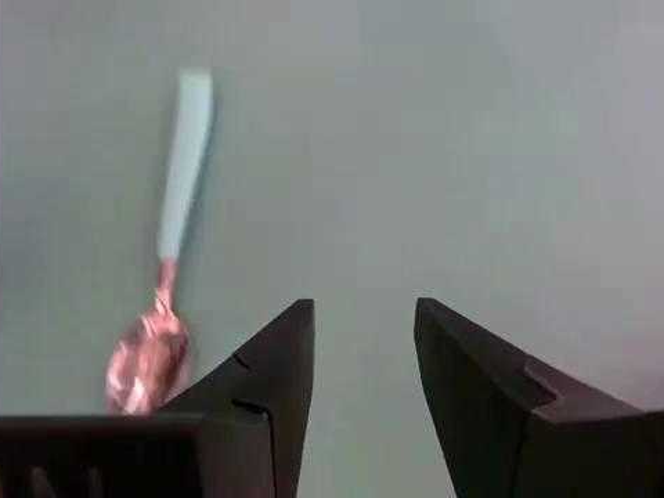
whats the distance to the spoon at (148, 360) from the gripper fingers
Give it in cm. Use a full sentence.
The Euclidean distance from the gripper fingertips to the spoon at (148, 360) is 16.6 centimeters.
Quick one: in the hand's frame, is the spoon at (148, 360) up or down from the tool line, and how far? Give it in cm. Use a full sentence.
For the arm to point straight at the spoon at (148, 360), its up/down shift in the gripper's own frame is 7.7 centimeters down.
